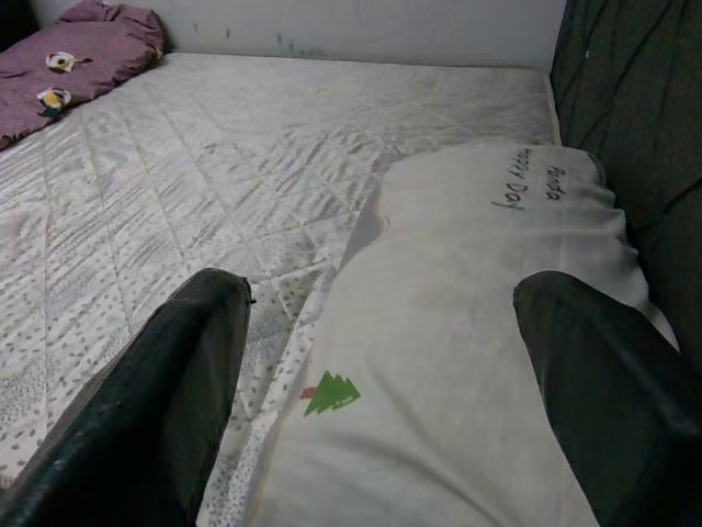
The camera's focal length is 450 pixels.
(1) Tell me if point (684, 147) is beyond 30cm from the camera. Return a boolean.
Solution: true
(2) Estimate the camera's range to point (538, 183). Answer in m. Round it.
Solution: about 0.48m
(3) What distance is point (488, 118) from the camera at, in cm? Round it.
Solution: about 101cm
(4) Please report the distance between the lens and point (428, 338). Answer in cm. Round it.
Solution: about 34cm
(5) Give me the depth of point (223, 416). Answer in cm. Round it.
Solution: about 9cm
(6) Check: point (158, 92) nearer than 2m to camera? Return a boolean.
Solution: true
